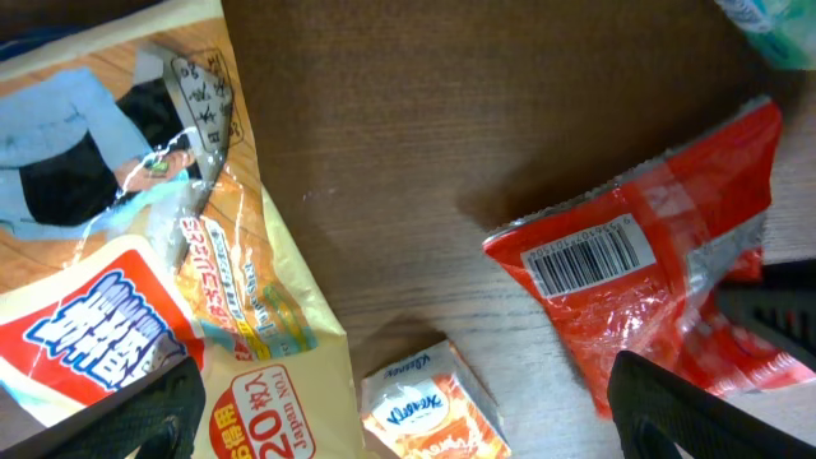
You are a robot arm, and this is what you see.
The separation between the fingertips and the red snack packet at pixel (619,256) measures 112 mm.
